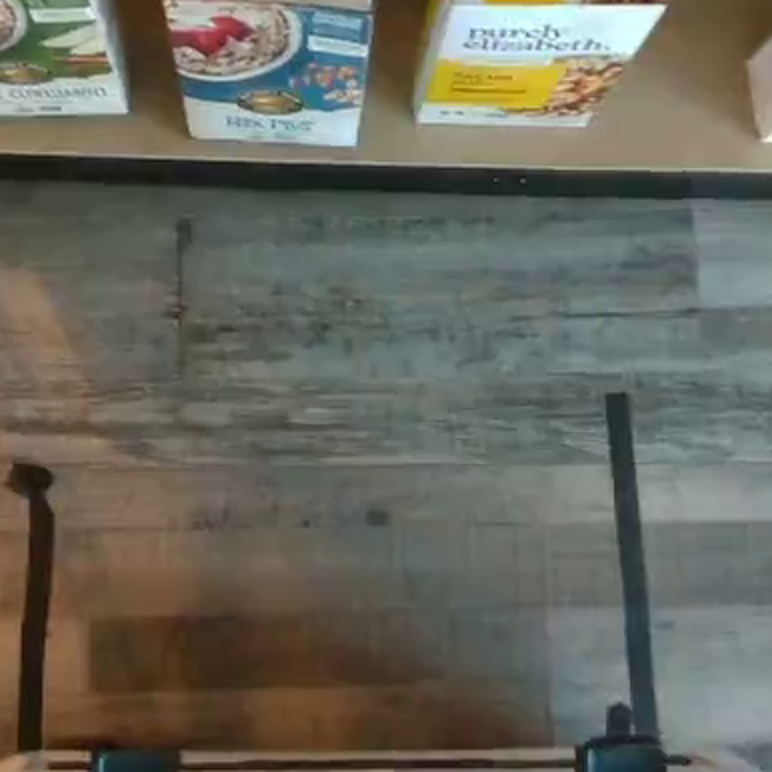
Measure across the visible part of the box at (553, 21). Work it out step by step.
Physical size ~ 14.0 cm
Opposite edges: (428, 21), (656, 21)
Size in the image = 656 - 428 = 228 px
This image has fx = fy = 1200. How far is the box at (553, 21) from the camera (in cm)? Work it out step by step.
Distance = focal length * physical size / size in the image = 1200 * 14.0 / 228 = 73.7 cm
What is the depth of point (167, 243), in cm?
96.8
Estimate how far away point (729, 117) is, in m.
0.924
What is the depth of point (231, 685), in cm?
91.0
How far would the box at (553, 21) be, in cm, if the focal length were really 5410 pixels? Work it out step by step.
Distance = focal length * physical size / size in the image = 5410 * 14.0 / 228 = 332.2 cm
